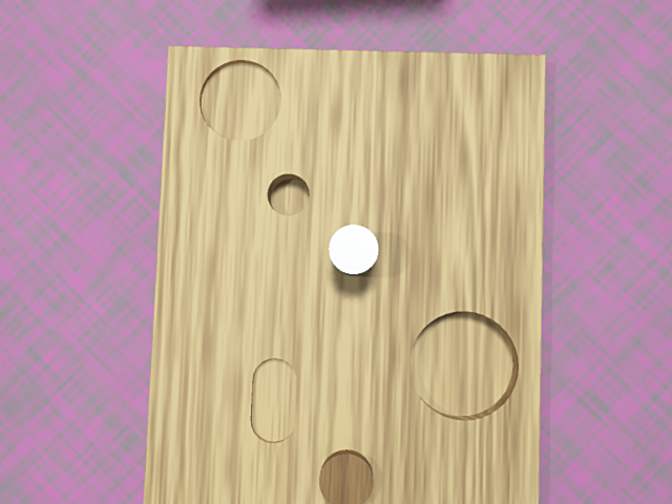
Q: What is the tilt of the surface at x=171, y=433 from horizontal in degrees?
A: 0 deg
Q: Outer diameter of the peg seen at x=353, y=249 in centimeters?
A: 1.7 cm
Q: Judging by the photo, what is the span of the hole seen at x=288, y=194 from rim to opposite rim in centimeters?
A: 1.7 cm
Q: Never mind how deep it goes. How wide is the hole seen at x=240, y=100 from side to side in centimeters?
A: 3.4 cm
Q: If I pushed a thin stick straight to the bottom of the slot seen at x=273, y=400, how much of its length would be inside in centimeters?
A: 0.3 cm
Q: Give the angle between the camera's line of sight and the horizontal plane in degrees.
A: 86 deg
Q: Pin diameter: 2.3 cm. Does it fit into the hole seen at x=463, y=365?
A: Yes
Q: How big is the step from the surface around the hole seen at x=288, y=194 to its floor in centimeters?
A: 1.2 cm
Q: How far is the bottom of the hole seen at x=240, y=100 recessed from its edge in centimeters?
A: 0.3 cm
